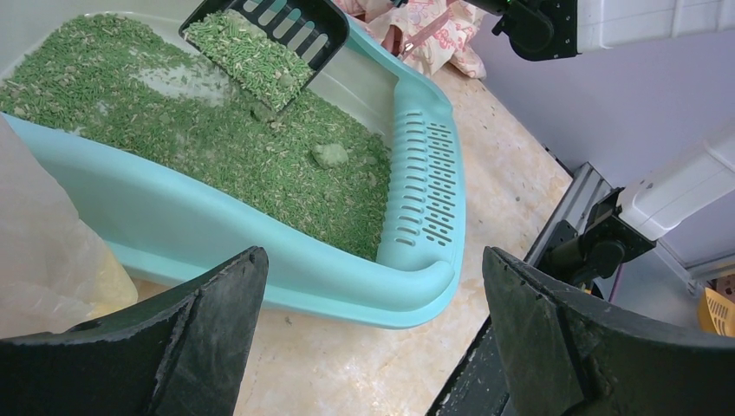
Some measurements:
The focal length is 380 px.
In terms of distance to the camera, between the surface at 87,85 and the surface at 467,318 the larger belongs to the surface at 467,318.
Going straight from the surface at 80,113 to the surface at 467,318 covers 47 centimetres.
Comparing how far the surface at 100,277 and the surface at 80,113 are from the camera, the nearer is the surface at 100,277.
